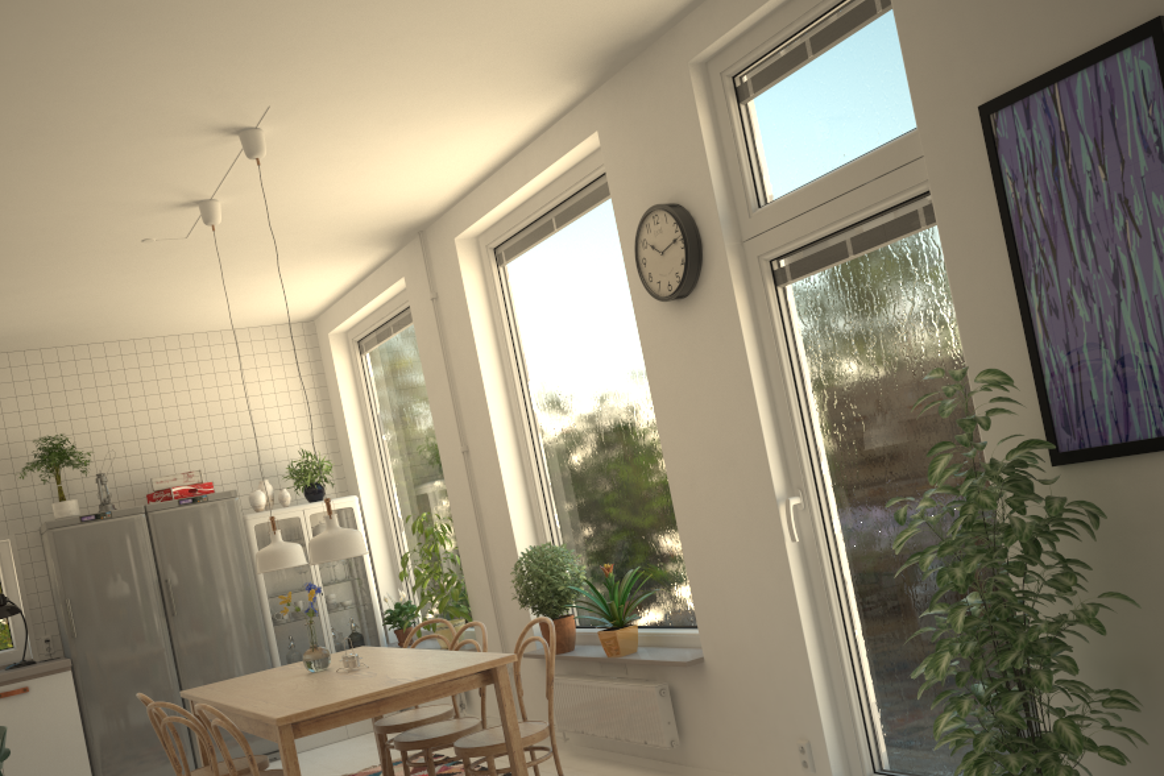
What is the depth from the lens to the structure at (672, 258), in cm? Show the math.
Edges: (668, 203), (668, 300)
Physical size across the view ~ 37.3 cm
Size in the image = 300 - 203 = 97 px
Focal length ~ 1170 px
Distance = focal length * physical size / size in the image = 1170 * 37.3 / 97 = 449.9 cm
